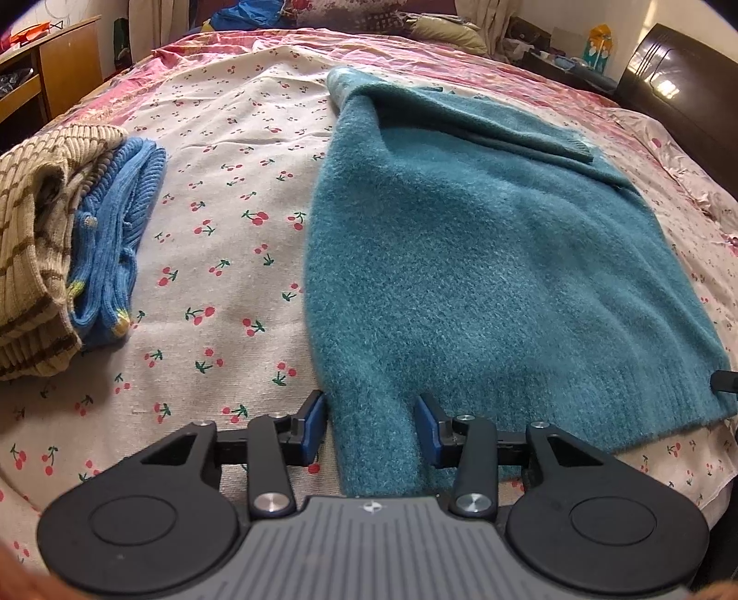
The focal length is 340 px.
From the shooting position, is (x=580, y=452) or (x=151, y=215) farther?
(x=151, y=215)

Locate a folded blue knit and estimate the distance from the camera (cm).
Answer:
(115, 240), 16.2 cm

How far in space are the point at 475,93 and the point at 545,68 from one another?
1.348 meters

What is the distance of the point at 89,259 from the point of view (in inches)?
5.53

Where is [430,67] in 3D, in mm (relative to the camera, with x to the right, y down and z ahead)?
(128, -557, 601)

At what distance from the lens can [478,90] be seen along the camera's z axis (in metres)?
0.554

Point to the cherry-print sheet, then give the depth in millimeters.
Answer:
(221, 184), 229 millimeters

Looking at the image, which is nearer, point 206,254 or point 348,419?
point 348,419

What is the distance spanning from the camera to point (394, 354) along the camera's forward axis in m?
0.164

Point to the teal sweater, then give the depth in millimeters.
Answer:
(485, 258), 205 millimeters

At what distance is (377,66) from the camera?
533 mm

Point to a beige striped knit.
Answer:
(32, 258)

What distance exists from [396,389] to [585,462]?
9.5 centimetres

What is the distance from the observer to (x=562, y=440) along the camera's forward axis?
8.1 cm

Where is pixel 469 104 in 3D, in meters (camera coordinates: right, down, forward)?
(0.125, -0.276, 0.365)

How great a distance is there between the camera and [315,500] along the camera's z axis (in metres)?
0.061

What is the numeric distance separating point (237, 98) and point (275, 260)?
0.920ft

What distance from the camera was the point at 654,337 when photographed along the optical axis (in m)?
0.205

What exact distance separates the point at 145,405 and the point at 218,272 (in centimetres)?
8.6

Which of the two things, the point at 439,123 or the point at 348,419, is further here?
the point at 439,123

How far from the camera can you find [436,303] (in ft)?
0.600
